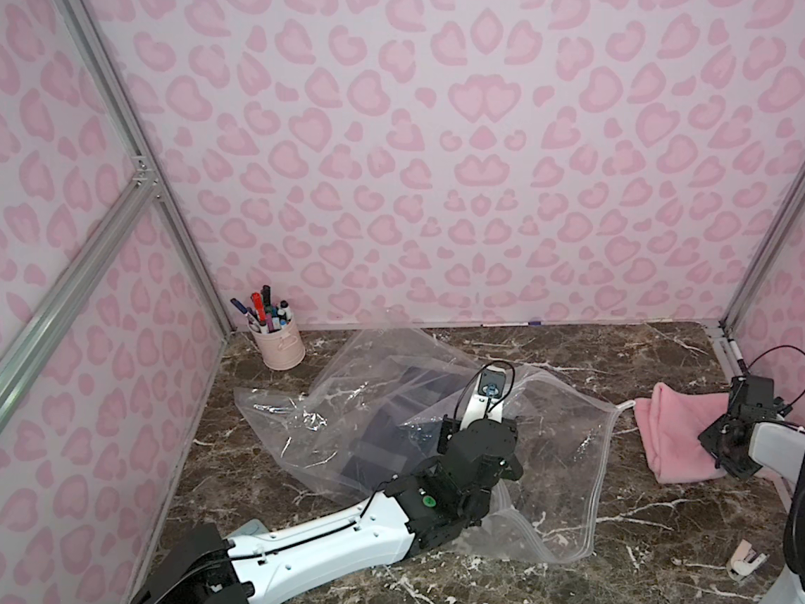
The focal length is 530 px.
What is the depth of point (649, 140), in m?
0.95
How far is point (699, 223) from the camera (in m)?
1.07
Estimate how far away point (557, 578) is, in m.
0.87
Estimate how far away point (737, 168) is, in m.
0.98
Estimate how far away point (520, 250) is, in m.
1.12
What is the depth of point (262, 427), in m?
0.97
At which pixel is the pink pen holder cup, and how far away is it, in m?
(285, 347), 1.104 m
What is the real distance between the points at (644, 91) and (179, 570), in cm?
94.8
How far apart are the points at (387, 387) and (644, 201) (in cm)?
64.1
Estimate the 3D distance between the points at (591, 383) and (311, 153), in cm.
71.7
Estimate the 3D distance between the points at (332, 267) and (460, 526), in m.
0.74
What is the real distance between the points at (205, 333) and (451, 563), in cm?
76.3
